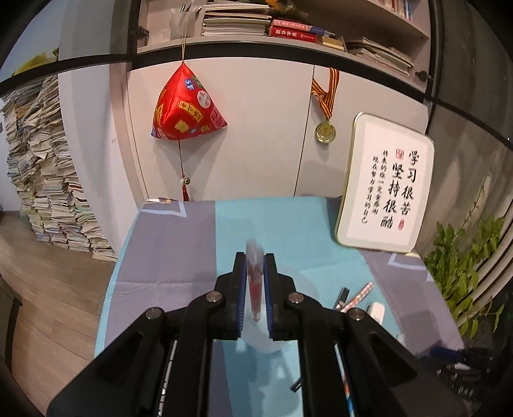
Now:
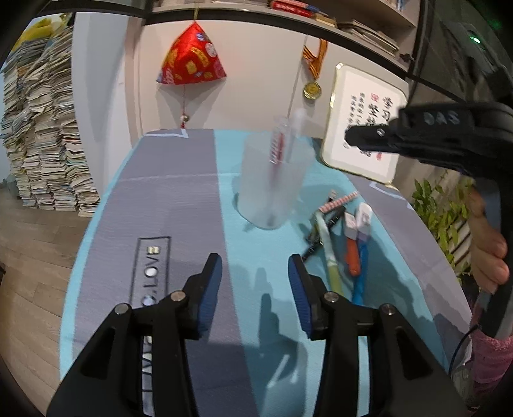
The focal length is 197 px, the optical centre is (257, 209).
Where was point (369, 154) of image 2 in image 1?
[390, 225]
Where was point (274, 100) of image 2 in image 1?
[283, 147]
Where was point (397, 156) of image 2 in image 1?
[421, 219]
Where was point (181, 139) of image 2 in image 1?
[179, 219]
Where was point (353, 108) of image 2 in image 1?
[374, 173]
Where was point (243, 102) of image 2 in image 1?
[249, 152]
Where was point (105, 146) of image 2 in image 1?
[109, 201]
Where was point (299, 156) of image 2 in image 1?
hidden
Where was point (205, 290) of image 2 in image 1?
on the gripper
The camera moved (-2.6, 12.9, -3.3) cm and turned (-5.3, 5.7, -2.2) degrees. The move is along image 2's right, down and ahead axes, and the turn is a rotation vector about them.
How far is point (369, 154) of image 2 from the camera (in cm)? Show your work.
In image 1: (390, 225)
Lens distortion: too large to triangulate
Depth by eye ≈ 36.6 cm
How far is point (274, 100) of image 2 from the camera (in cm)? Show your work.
In image 1: (283, 147)
Lens distortion: too large to triangulate
Depth by eye ≈ 58.8 cm
